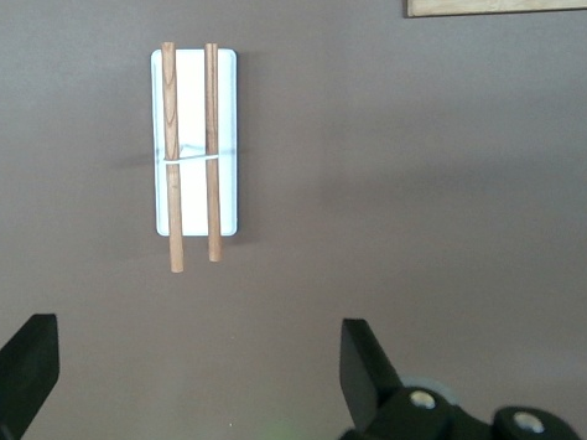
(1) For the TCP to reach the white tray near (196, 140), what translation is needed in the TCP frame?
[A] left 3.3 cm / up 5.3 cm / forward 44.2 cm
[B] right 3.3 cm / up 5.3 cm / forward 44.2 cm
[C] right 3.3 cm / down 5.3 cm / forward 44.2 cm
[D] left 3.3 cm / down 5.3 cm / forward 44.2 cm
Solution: [A]
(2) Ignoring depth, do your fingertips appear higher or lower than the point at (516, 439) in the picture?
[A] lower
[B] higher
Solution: [B]
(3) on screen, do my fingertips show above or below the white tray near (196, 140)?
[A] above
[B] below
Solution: [B]
